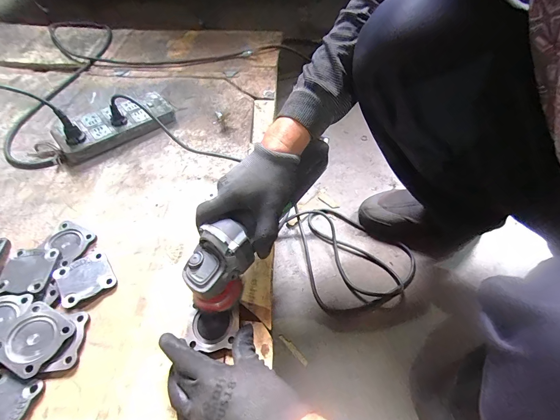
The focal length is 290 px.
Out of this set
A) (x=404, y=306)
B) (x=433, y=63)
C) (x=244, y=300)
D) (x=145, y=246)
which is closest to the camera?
(x=433, y=63)

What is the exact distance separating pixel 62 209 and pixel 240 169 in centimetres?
35.3

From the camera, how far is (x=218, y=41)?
0.751 m

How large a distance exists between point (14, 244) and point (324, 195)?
0.568 metres

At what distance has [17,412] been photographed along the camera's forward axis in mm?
316

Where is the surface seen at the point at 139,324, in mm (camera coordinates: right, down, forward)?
(-191, 154, 386)

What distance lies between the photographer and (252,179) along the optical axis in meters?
0.344

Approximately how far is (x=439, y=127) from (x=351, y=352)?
367mm

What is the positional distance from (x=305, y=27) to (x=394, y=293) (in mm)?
1147

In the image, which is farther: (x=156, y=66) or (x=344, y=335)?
(x=156, y=66)

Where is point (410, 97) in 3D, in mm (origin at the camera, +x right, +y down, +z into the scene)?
(126, -109, 279)

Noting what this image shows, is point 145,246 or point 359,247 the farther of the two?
point 359,247

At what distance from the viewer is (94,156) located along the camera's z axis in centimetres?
54.0

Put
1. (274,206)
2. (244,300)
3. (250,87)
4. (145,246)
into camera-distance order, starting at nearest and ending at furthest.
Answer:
(274,206), (244,300), (145,246), (250,87)

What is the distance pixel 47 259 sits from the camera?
1.360ft

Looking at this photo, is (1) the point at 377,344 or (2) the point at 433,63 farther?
(1) the point at 377,344

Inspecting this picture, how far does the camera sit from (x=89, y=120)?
1.821ft

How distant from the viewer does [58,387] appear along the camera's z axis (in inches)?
13.44

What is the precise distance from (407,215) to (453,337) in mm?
217

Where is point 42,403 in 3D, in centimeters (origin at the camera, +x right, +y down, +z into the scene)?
(-27.7, 22.5, 33.1)

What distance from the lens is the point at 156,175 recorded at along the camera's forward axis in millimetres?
532

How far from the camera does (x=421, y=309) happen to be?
1.673ft

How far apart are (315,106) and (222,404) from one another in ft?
1.101
